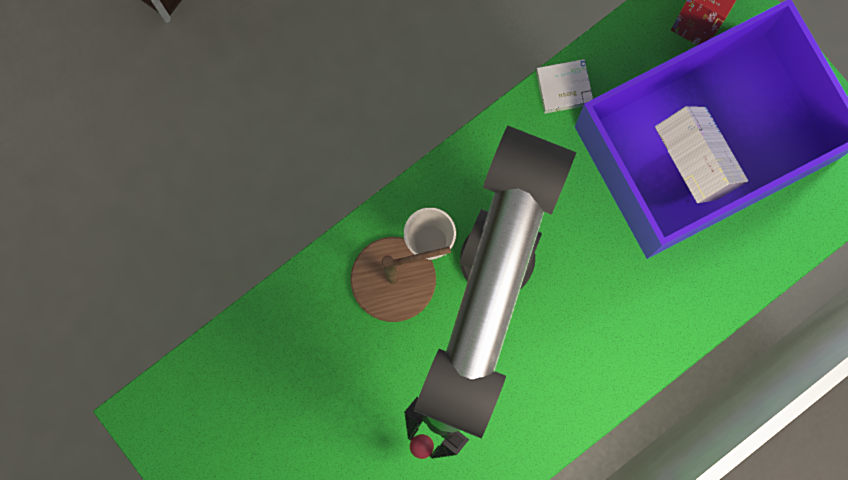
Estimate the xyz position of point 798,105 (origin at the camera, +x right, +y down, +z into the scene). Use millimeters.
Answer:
(648, -233, 2414)

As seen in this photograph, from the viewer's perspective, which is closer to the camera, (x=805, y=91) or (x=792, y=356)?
(x=805, y=91)

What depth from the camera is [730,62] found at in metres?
2.426

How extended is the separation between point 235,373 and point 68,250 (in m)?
0.835

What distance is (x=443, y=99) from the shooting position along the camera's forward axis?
3071 millimetres

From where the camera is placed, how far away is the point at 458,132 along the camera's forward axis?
7.934ft

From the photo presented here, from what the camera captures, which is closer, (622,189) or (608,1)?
(622,189)

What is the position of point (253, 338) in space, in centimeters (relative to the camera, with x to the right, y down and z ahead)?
(-29.0, 16.7, 237.3)

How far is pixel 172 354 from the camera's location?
2.371m

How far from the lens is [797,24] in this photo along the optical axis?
2.269 m

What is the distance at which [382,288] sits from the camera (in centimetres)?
236.8

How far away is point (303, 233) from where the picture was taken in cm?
303.3

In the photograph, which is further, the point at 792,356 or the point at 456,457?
the point at 792,356

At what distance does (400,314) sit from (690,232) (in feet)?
1.645

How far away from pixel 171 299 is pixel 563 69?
3.553 ft

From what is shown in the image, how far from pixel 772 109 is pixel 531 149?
66.0cm

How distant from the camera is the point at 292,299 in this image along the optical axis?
2.381 m
